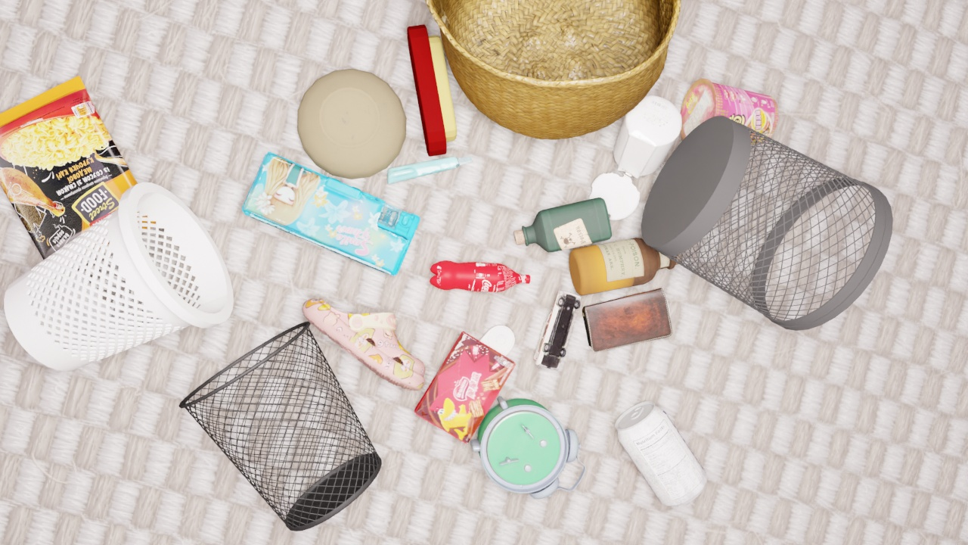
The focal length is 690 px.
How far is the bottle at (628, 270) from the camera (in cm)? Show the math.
Edge pixels: (572, 281), (675, 262)
Actual size ≈ 15.0 cm
Size in pixels = √((675 - 572)² + (281 - 262)²) = 105 px
Distance = focal length × actual size / size in pixels = 690 × 15.0 / 105 = 98.6 cm
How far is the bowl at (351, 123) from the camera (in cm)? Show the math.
Edge pixels: (352, 68), (351, 179)
Actual size ≈ 15.1 cm
Size in pixels = √((352 - 351)² + (179 - 68)²) = 111 px
Distance = focal length × actual size / size in pixels = 690 × 15.1 / 111 = 93.9 cm
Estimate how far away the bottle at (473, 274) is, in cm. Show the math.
Edge pixels: (432, 274), (530, 279)
Actual size ≈ 13.9 cm
Size in pixels = √((530 - 432)² + (279 - 274)²) = 98 px
Distance = focal length × actual size / size in pixels = 690 × 13.9 / 98 = 97.9 cm
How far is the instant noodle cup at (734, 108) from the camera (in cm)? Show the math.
Edge pixels: (680, 110), (777, 108)
Actual size ≈ 13.9 cm
Size in pixels = √((777 - 680)² + (110 - 108)²) = 97 px
Distance = focal length × actual size / size in pixels = 690 × 13.9 / 97 = 98.9 cm
